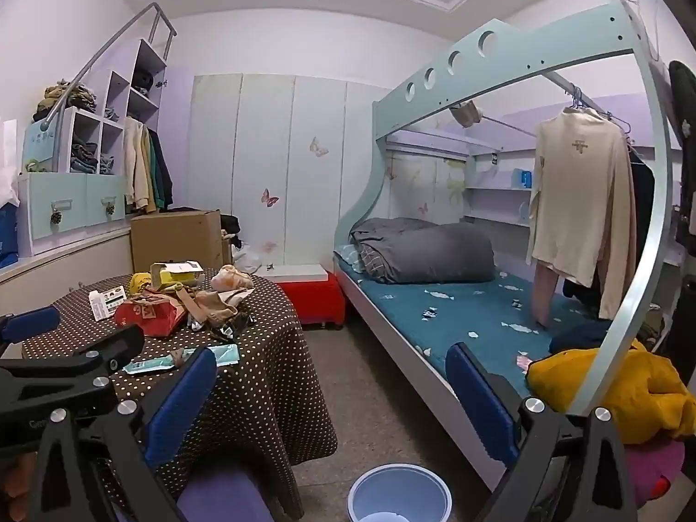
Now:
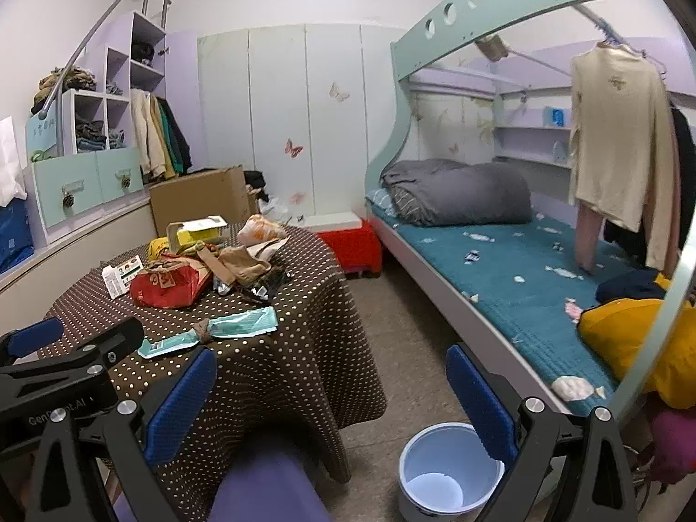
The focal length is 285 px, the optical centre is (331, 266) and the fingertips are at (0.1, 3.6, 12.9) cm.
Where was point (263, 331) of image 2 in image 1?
[227, 363]
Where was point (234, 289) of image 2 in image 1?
[205, 327]
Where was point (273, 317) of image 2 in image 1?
[236, 352]
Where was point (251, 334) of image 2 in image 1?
[217, 364]
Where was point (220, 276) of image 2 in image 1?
[194, 315]
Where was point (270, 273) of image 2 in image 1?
[236, 317]
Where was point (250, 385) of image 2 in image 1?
[210, 410]
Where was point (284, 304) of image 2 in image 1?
[245, 343]
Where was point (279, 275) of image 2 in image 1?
[244, 319]
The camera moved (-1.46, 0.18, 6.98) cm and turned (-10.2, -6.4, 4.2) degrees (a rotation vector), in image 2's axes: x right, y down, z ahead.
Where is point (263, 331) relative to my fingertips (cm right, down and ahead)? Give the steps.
Same point in image 1: (227, 363)
Lens distortion: too large to triangulate
Depth ≈ 27.5 cm
Right of the camera ≈ -6.8 cm
Down from the camera ≈ 6.5 cm
Offset = (right, down, depth) - fingertips = (-6.8, 6.5, 27.5) - (0.1, 3.6, 12.9) = (-6.9, 2.9, 14.6) cm
Between the fingers? no
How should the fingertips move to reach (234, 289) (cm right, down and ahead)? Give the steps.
Same point in image 1: (205, 327)
Lens distortion: too large to triangulate
Depth ≈ 36.4 cm
Right of the camera ≈ -12.8 cm
Down from the camera ≈ 3.0 cm
Offset = (right, down, depth) - fingertips = (-12.8, 3.0, 36.4) - (0.1, 3.6, 12.9) = (-12.9, -0.6, 23.5) cm
Between the fingers? no
